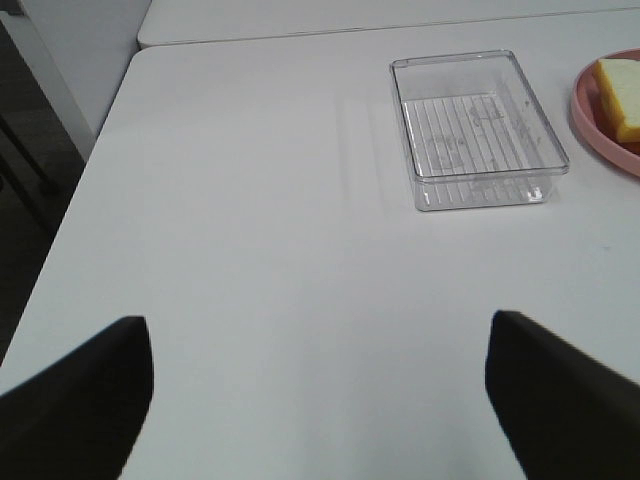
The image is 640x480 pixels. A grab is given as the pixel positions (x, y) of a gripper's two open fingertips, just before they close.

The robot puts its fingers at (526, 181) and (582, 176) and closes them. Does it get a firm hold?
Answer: No

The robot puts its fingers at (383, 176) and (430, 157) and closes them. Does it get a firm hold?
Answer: Yes

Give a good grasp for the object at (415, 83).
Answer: [[393, 152], [415, 150]]

